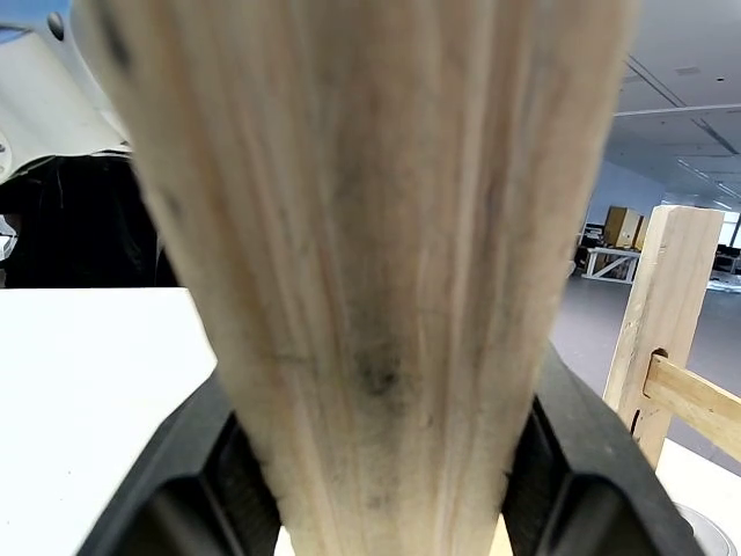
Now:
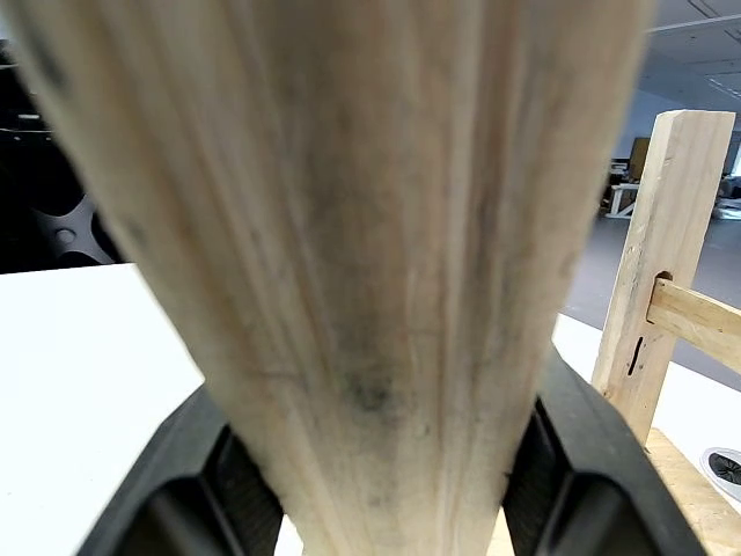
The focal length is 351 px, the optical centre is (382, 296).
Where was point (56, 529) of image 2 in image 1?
out of view
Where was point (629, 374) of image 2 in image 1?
hidden
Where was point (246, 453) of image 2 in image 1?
on the gripper
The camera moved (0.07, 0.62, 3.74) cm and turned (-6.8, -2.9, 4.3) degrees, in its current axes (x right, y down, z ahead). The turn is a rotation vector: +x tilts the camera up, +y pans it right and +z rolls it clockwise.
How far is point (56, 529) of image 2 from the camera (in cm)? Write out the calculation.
In image 1: out of view, so can't triangulate
Estimated depth ≈ 18.8 cm
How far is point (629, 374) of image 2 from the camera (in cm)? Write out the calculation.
In image 1: hidden, so can't triangulate
Estimated depth ≈ 20.4 cm
